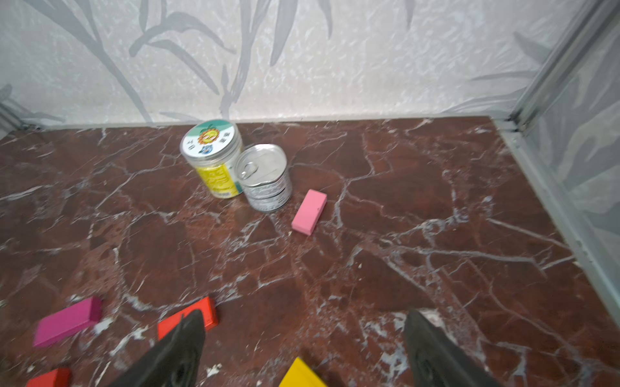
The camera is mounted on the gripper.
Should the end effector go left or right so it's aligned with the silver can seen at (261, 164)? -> left
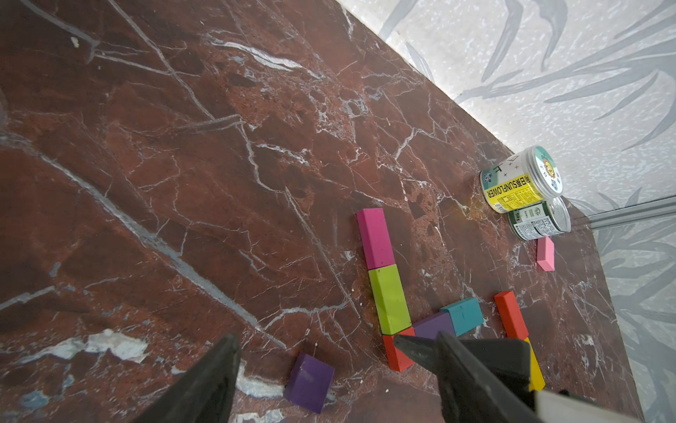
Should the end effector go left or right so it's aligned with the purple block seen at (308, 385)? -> left
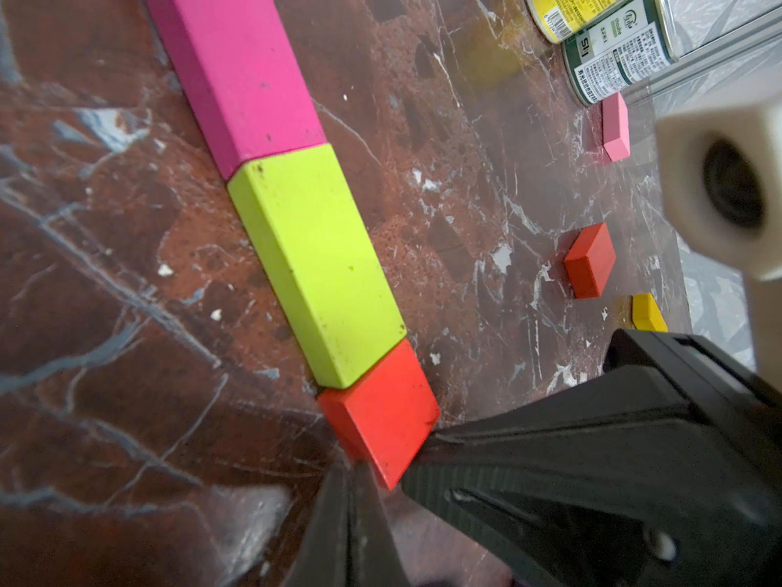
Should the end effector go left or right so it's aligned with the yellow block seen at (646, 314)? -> right
